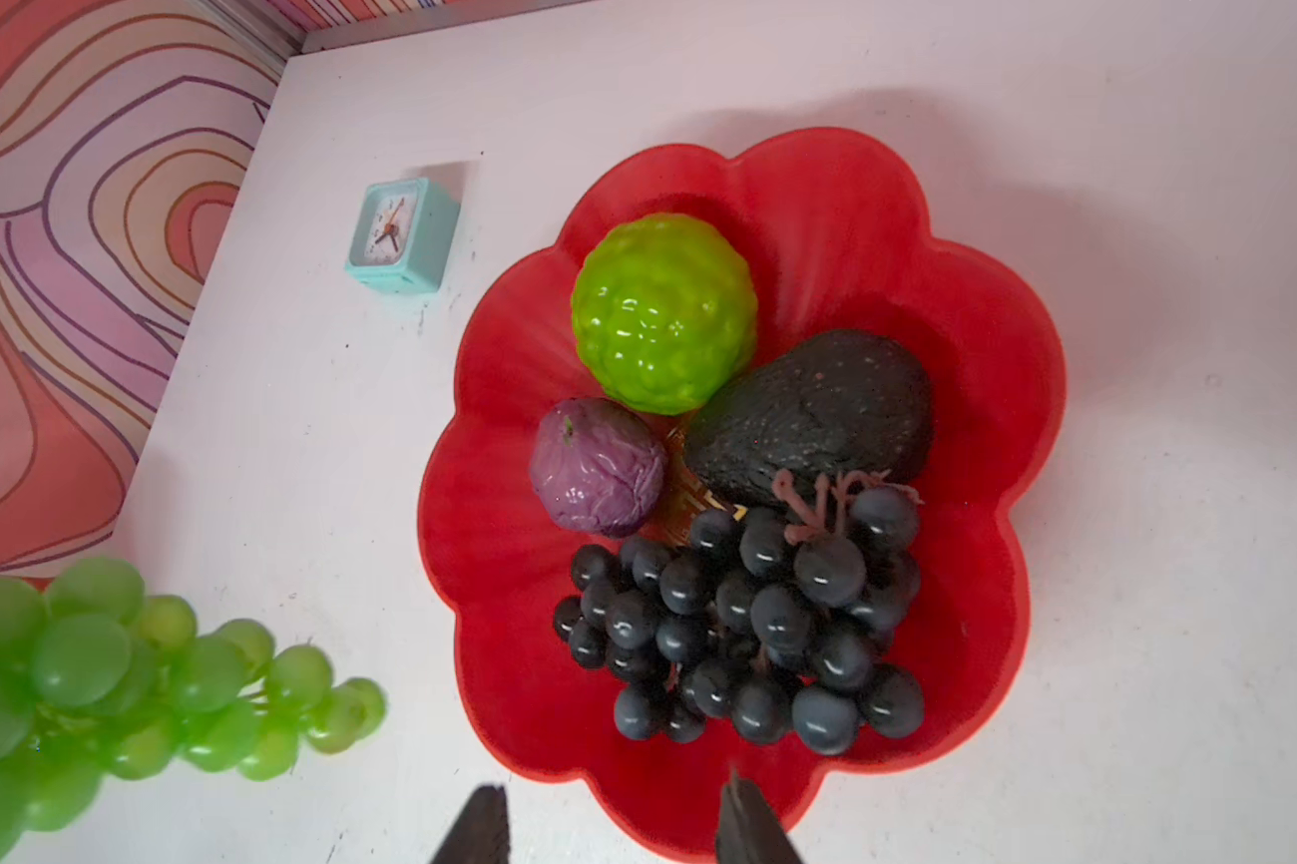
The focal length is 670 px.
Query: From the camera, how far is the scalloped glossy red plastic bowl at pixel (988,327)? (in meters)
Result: That's 0.218 m.
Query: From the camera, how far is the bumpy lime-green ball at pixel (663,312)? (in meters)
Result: That's 0.255 m.
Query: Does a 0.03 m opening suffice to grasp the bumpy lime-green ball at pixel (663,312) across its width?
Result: No
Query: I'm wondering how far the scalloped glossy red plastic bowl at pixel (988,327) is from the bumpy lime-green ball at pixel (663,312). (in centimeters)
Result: They're about 11.0 cm apart.
